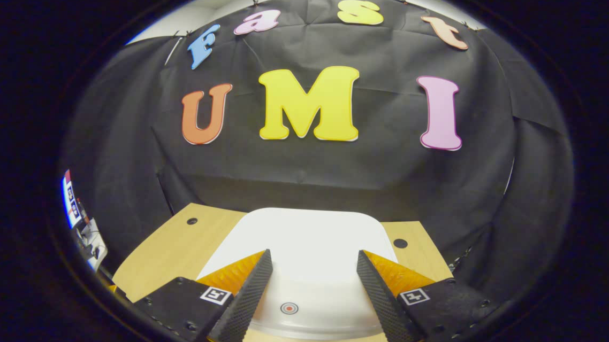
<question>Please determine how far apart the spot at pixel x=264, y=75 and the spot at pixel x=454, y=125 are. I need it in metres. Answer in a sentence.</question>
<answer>Going straight from the spot at pixel x=264, y=75 to the spot at pixel x=454, y=125 covers 0.718 m.</answer>
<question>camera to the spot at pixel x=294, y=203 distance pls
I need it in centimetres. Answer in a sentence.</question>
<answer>The camera sees the spot at pixel x=294, y=203 at a depth of 68.8 cm.</answer>
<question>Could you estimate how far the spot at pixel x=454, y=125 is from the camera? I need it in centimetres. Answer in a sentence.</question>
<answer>Looking through the camera, the spot at pixel x=454, y=125 is about 40.1 cm away.</answer>
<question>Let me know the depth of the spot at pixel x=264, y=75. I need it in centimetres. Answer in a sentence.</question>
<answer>The z-distance from the camera to the spot at pixel x=264, y=75 is 54.5 cm.</answer>
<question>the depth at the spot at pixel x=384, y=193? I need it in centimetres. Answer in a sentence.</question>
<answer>Looking through the camera, the spot at pixel x=384, y=193 is about 58.6 cm away.</answer>
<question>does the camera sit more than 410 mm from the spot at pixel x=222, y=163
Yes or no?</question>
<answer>Yes</answer>
